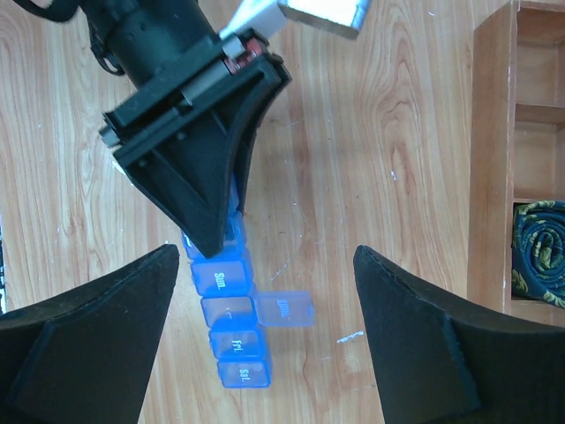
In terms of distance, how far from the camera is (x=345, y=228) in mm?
319

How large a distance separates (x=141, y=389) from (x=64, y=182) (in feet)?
0.80

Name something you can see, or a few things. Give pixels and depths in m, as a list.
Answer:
- strip (231, 328): 0.243 m

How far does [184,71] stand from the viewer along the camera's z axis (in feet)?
0.54

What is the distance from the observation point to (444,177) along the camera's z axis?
1.080 ft

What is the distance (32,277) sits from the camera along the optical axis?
291 mm

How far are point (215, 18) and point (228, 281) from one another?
239mm

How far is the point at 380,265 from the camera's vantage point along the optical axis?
0.12 metres

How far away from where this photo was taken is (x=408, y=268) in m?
0.32

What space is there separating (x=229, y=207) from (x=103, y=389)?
5.56 inches

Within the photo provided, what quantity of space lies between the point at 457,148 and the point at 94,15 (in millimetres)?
313

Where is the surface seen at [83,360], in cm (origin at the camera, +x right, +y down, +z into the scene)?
(-4.6, 3.6, 8.0)

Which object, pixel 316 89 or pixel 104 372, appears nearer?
pixel 104 372

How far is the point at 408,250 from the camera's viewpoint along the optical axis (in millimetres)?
324

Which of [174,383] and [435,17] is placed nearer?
[174,383]

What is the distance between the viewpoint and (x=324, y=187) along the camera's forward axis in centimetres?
31.8

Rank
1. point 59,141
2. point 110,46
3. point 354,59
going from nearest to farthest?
point 110,46 < point 59,141 < point 354,59

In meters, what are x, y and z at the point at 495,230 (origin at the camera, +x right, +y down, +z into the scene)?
(0.186, 0.018, 0.294)
